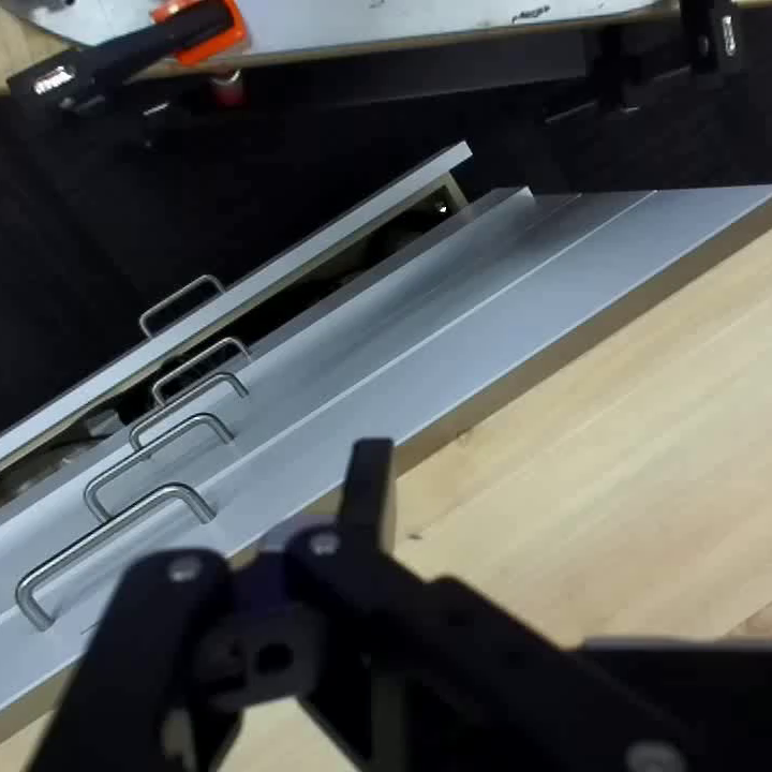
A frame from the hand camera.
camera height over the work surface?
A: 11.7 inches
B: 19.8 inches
A
